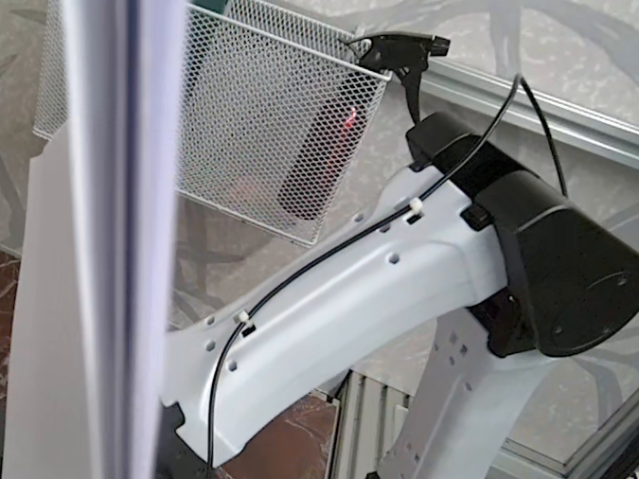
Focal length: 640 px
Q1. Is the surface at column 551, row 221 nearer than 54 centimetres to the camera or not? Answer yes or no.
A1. yes

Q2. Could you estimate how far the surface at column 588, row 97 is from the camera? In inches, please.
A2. roughly 29.5 inches

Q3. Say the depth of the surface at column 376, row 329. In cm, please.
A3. roughly 36.3 centimetres

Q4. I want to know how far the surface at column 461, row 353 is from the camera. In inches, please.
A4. roughly 17.7 inches

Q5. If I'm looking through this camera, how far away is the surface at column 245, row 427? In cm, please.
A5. roughly 34.9 centimetres

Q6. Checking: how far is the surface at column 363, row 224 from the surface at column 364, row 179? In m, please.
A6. roughly 0.412 metres

